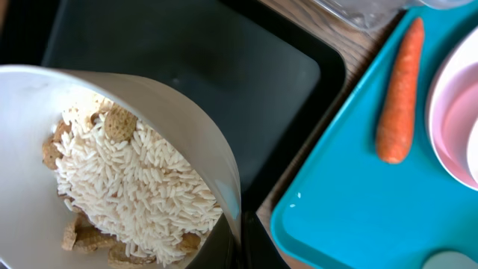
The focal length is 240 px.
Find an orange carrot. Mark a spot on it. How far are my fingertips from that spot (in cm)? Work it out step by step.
Where the fingertips would meet: pixel (237, 221), depth ≈ 9.5 cm
Orange carrot: pixel (397, 118), depth ≈ 22.1 cm
Forward = object depth - fingertip depth = 22.1 - 9.5 = 12.6 cm
Right of the fingertips ≈ 14.6 cm
Down from the fingertips ≈ -4.9 cm
Straight-line distance = sqrt(forward^2 + right^2 + down^2) = sqrt(12.6^2 + 14.6^2 + (-4.9)^2) = 19.9 cm
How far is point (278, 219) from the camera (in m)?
0.276
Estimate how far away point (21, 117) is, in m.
0.103
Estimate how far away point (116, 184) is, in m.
0.113
